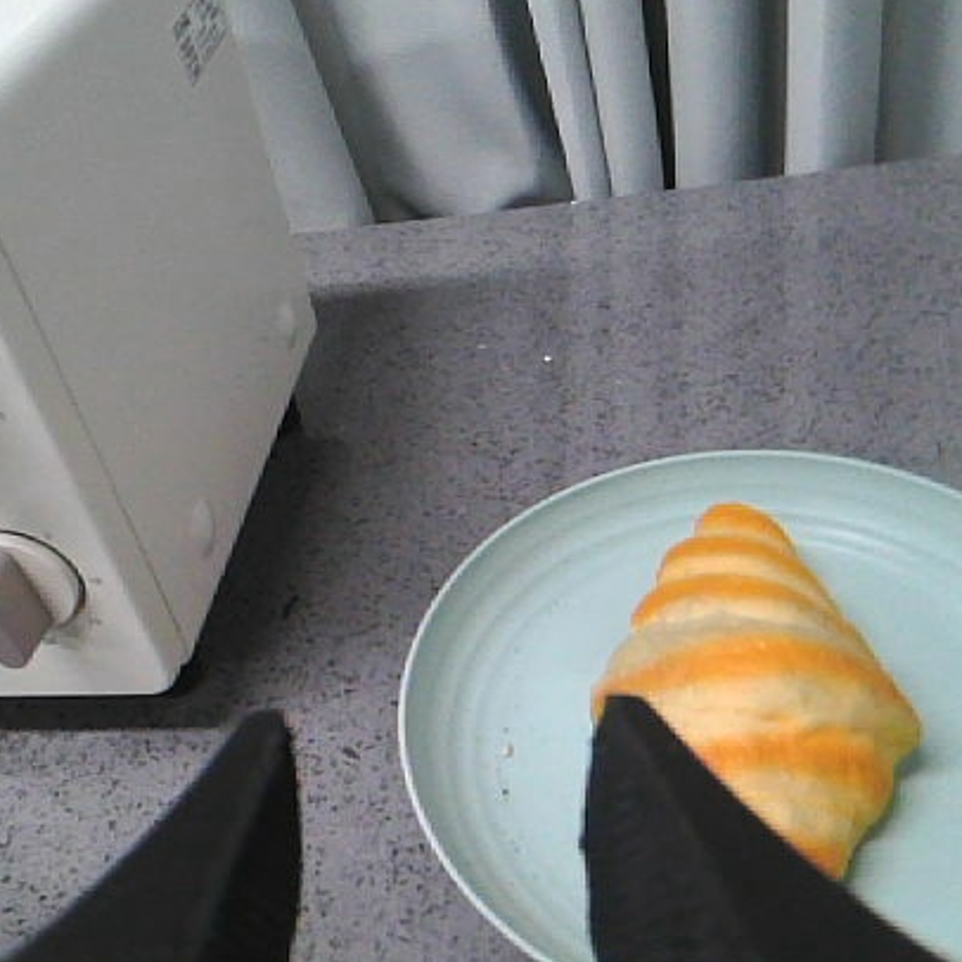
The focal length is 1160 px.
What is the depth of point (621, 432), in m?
0.461
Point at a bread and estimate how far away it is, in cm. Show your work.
Pixel: (747, 655)
Endpoints: (651, 593), (897, 761)
Size in the image = sqrt((897 - 651)^2 + (761 - 593)^2) = 298 px
Actual size: about 7.9 cm
Distance = focal length * actual size / size in the image = 1160 * 7.9 / 298 = 30.8 cm
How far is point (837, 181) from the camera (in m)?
0.584
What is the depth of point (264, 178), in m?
0.445
